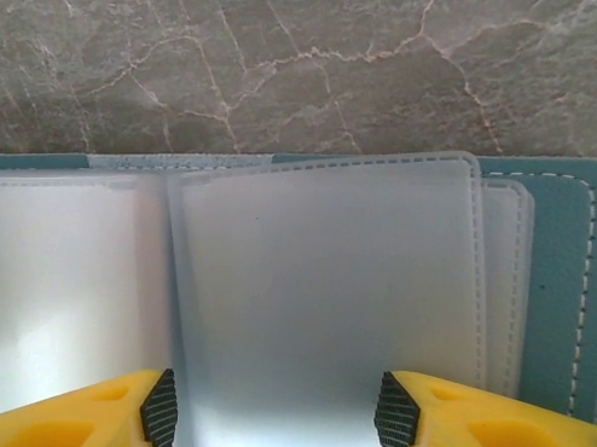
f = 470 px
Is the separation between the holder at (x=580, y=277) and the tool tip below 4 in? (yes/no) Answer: Yes.
